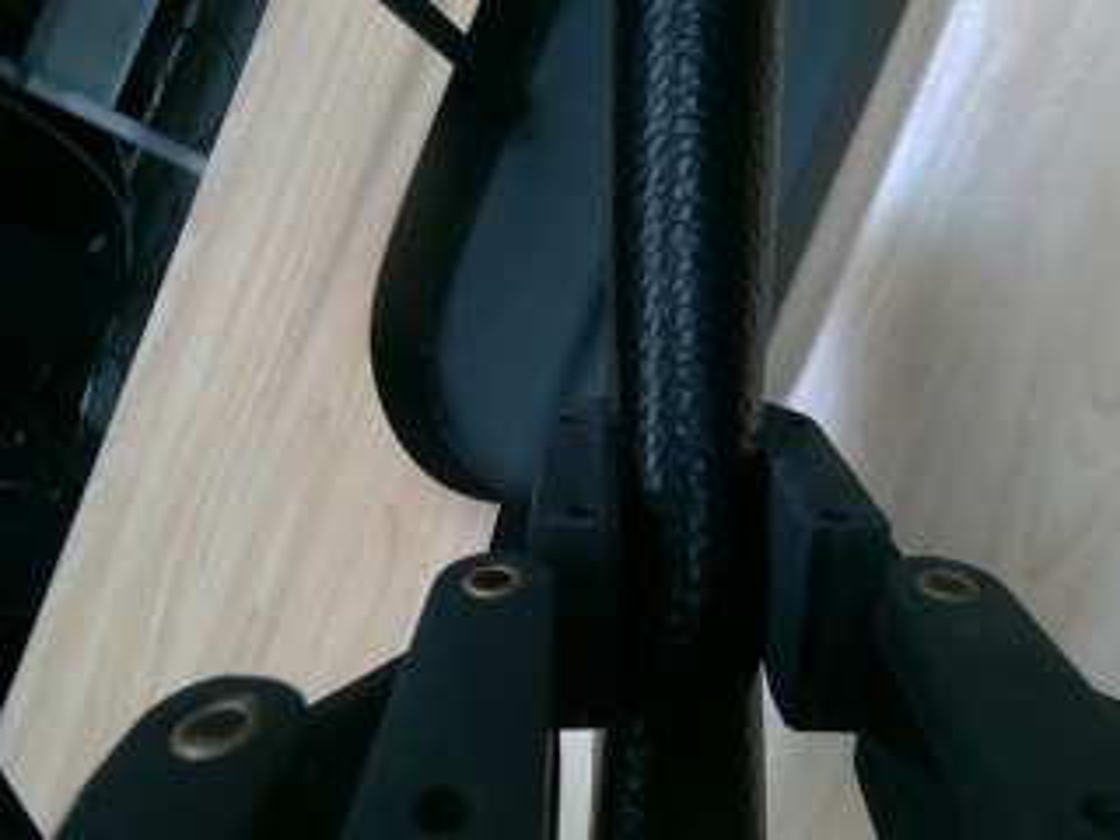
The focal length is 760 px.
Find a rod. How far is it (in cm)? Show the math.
Position in the image: (694, 264)
Opposite edges: (614, 418), (757, 421)
Size in the image = √((757 − 614)² + (421 − 418)²) = 143 px
True size ≈ 1.7 cm
Depth = focal length × true size ÷ size in the image = 760 × 1.7 ÷ 143 = 9.0 cm
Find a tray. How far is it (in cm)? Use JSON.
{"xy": [456, 330], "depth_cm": 31.2}
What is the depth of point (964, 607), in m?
0.069
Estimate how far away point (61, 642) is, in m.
0.427
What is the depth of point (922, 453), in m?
0.216
